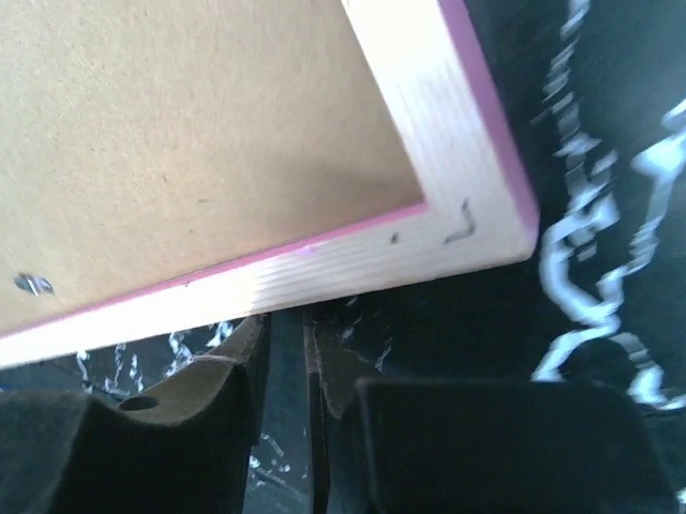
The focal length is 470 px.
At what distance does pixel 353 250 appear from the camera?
12.0cm

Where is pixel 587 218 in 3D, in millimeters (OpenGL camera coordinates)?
(52, 8, -103)

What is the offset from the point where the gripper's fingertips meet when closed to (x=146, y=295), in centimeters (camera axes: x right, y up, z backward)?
(-5.4, 0.5, -1.9)

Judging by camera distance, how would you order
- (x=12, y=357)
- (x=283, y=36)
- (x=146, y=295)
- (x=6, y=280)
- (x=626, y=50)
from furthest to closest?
(x=12, y=357) > (x=6, y=280) > (x=146, y=295) > (x=283, y=36) > (x=626, y=50)

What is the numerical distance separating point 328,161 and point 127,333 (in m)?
0.117

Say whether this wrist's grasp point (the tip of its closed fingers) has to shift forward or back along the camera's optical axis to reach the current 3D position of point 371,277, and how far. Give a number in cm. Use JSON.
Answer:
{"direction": "back", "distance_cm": 2.6}

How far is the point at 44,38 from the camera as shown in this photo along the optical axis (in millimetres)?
134

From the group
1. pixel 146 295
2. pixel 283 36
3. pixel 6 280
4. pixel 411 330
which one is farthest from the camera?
pixel 6 280

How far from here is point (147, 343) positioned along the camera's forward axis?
0.204m

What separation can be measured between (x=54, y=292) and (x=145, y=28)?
0.471ft

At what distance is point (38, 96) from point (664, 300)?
7.39 inches

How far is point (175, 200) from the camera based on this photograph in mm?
146

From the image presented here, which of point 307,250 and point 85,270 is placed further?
point 85,270

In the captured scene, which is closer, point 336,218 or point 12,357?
point 336,218

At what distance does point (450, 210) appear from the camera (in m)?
0.105

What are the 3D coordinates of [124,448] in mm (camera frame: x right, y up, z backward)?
(-22, -19, -44)

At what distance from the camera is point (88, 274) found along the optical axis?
18.6 cm

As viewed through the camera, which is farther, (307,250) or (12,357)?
(12,357)

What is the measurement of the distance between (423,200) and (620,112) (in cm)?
4.2

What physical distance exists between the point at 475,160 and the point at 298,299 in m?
0.064

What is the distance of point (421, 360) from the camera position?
14.2 cm

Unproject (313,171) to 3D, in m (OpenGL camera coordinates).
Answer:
(-0.008, 0.022, -0.122)

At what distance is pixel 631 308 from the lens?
10.9 cm

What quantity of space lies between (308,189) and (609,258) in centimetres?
7.3

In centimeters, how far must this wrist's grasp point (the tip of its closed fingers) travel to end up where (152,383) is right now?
11.0

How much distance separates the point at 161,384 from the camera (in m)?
0.082

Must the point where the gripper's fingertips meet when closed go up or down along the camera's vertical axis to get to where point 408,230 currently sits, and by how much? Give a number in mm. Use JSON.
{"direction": "up", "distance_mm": 25}
